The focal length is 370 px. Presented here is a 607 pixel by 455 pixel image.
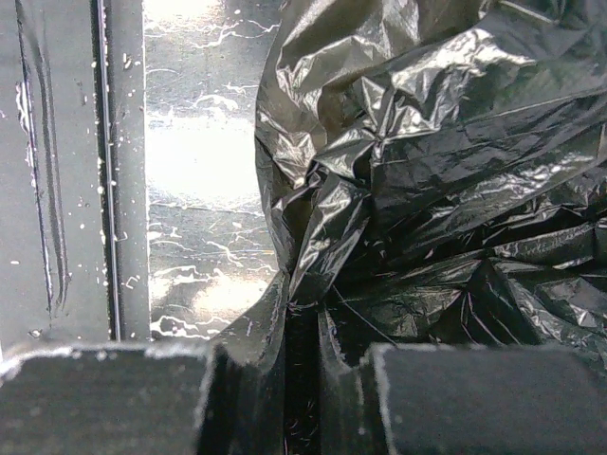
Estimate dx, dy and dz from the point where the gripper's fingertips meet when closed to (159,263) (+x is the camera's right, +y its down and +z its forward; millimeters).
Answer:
(-152, 13, 237)

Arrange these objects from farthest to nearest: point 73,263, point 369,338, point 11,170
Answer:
point 73,263
point 11,170
point 369,338

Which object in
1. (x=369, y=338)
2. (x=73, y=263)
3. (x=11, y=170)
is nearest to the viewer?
(x=369, y=338)

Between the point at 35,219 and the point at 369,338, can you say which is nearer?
the point at 369,338

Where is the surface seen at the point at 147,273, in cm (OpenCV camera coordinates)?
(-16.8, 4.4, 38.9)

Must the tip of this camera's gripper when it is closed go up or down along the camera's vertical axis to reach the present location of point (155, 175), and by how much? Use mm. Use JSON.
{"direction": "up", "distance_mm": 74}

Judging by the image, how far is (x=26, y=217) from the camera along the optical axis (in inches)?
14.28

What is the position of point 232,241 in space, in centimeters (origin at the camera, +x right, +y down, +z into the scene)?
(-7.6, 1.0, 38.2)

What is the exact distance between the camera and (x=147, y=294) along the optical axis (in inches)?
15.60

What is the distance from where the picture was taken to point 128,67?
33.3 cm

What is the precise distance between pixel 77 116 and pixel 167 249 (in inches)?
5.89

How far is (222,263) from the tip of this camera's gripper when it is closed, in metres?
0.26

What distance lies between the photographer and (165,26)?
32.4 centimetres

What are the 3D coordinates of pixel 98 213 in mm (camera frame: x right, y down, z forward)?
(-209, -18, 368)

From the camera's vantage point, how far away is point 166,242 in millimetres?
380

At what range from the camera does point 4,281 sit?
0.38m

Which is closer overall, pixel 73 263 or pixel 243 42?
pixel 243 42

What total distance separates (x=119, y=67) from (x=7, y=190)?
163 mm

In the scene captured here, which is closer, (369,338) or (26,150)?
(369,338)

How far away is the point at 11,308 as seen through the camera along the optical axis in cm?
38.8

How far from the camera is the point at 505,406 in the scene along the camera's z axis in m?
0.03

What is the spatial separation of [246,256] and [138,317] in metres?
0.14

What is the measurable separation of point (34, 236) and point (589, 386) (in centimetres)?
45.0

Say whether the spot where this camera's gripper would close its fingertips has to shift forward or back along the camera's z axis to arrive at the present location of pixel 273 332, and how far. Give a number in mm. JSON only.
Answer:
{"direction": "back", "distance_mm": 61}

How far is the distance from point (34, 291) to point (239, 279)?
0.21m

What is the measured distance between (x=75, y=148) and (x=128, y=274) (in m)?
0.13

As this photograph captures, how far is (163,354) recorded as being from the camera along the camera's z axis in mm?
34
